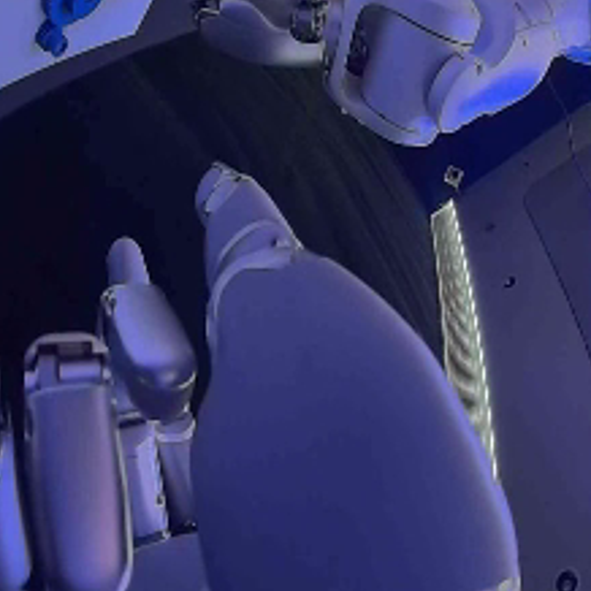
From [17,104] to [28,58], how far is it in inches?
2.44

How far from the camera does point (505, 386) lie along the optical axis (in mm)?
1544

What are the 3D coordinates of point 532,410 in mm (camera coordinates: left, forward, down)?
(-1031, 1384, 375)

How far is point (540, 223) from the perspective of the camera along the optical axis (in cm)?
196.6

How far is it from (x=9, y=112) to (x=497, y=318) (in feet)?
6.774

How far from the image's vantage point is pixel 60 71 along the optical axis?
285 millimetres

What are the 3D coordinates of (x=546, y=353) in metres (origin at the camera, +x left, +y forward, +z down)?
(-1.168, 1.492, 0.198)

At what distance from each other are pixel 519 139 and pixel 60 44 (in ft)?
10.231

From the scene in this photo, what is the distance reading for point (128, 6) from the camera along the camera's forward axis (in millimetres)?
300

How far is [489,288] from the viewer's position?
1974 mm

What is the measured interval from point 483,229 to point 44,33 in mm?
2562

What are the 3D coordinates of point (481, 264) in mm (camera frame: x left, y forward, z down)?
(-1158, 2145, -161)

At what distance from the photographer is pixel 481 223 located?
237.1 centimetres

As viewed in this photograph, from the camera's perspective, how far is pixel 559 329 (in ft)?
4.945

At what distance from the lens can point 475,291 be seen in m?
2.033

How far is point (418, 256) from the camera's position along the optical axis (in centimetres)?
221.0
